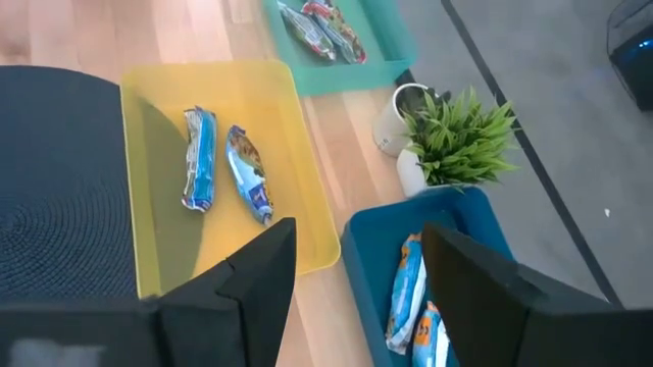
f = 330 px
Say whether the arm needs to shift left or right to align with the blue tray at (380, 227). In the photo, the blue tray at (380, 227) is found to the right of the gripper.
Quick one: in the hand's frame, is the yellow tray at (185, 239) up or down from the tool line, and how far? The gripper's vertical error to the yellow tray at (185, 239), expressed in its own frame, is 12.9 centimeters down.
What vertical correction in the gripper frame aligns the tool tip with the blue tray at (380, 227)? The up/down move of the end effector in its own frame that lines it up with the blue tray at (380, 227) is 14.4 centimeters down.
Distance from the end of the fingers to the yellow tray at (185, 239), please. From the fingertips, the distance to the yellow tray at (185, 239) comes to 30.6 centimeters.
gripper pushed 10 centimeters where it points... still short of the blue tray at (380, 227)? yes
